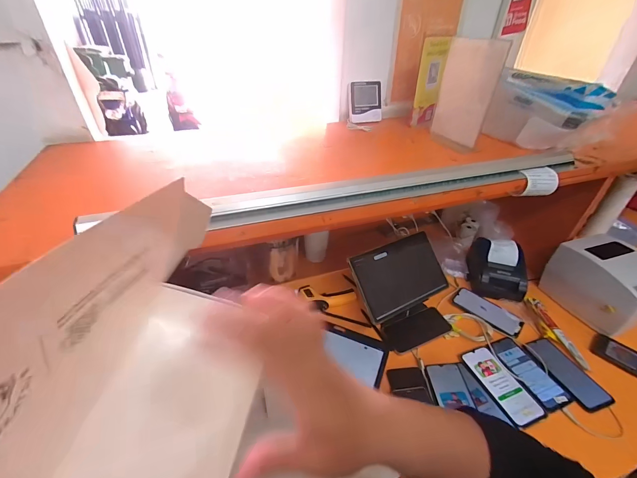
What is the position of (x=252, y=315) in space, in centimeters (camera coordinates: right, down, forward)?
(-4.9, 5.7, 22.6)

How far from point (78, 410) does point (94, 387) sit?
0.70 inches

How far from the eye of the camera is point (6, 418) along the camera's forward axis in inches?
5.70

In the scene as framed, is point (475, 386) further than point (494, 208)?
No

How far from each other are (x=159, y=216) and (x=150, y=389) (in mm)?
172

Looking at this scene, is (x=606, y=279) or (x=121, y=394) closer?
(x=121, y=394)

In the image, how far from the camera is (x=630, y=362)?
707mm

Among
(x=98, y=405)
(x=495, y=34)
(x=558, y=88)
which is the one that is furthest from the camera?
(x=495, y=34)

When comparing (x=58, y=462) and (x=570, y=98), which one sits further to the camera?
(x=570, y=98)

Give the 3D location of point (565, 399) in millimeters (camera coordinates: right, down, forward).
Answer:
(508, 331, 623)

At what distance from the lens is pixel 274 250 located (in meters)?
0.864

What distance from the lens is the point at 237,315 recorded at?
0.223 m

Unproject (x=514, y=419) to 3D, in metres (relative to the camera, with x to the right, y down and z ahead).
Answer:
(0.384, 0.355, 0.593)

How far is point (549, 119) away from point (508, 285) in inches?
16.83

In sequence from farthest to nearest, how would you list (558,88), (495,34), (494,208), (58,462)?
(494,208) > (495,34) > (558,88) > (58,462)

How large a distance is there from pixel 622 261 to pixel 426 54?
719 mm

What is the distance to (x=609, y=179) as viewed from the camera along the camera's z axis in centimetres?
78.2

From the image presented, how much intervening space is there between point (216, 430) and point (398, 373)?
1.583 feet

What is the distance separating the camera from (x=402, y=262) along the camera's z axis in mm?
821

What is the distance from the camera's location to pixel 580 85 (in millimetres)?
668

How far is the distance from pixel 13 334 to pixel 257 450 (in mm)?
138

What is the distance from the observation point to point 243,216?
437 millimetres

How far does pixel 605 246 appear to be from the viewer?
34.24 inches
